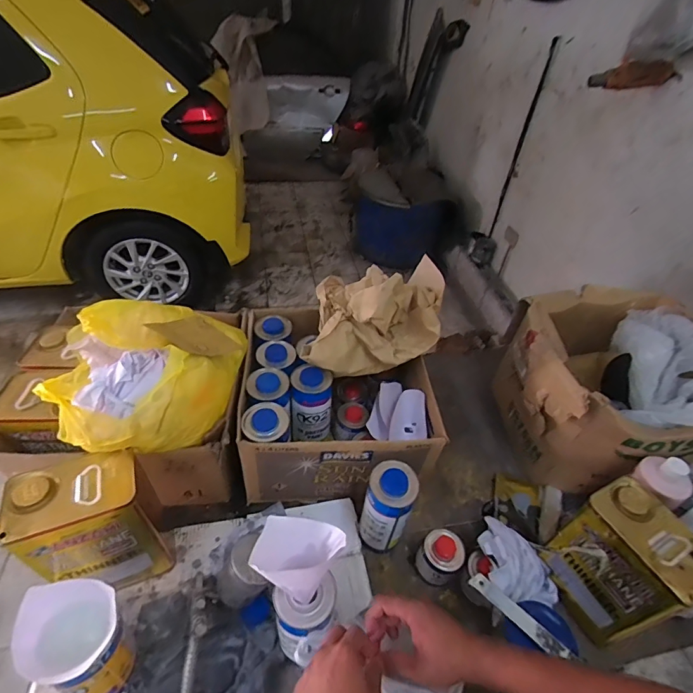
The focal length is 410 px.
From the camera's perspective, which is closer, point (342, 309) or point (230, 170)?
point (342, 309)

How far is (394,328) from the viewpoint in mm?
895

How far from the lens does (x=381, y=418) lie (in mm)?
873

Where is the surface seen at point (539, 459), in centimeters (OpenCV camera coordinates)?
(41.3, 24.2, 87.9)

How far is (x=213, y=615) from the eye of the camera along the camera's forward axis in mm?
664

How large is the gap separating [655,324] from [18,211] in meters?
2.372

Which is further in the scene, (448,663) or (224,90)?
(224,90)

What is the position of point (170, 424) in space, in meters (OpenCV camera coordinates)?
(-0.266, 0.119, 0.622)

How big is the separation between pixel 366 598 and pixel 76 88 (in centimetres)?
201.6

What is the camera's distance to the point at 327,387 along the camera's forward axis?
32.42 inches

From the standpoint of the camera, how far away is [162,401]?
602 mm

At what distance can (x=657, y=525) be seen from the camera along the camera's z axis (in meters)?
0.613

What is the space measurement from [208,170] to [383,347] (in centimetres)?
149.2

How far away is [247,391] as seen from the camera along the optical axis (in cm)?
78.4

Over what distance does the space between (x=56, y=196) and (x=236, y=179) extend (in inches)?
30.19

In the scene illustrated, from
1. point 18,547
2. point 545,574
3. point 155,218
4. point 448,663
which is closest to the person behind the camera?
point 448,663

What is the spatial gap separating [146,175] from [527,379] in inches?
69.88

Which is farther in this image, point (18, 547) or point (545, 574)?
point (545, 574)

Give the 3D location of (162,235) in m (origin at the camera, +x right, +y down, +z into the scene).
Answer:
(-0.889, -0.537, 1.981)

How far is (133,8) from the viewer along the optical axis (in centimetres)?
163.8

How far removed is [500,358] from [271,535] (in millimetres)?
754

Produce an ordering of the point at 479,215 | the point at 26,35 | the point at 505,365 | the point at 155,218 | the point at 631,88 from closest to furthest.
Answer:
1. the point at 505,365
2. the point at 631,88
3. the point at 26,35
4. the point at 155,218
5. the point at 479,215

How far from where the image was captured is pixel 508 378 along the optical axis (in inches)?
39.07
